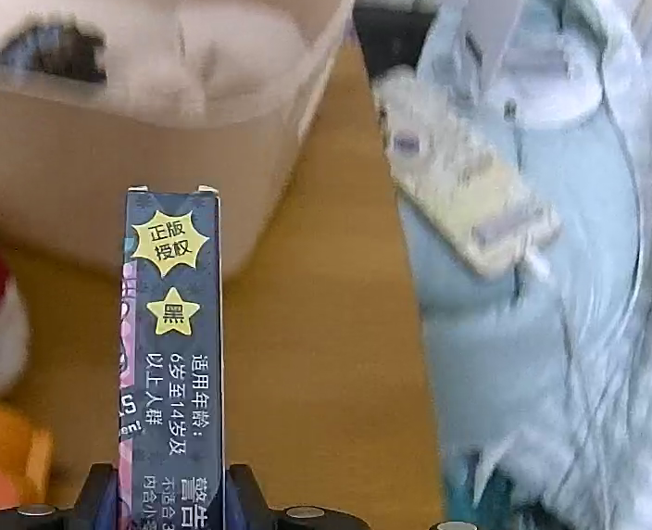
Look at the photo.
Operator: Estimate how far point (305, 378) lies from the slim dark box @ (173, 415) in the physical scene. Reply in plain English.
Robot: Somewhere around 17.4 cm.
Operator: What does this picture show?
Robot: A gripper holds a slim dark box with Chinese text and yellow star shapes over a wooden surface, with a large pale bin behind it and a phone in a patterned case plugged into a cable on light blue fabric to the right.
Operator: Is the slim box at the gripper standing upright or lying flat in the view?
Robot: Upright
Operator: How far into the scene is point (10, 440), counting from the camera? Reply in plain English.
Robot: 21.5 cm, roughly.
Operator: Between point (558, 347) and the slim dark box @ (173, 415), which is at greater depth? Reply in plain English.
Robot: The farther one is point (558, 347).
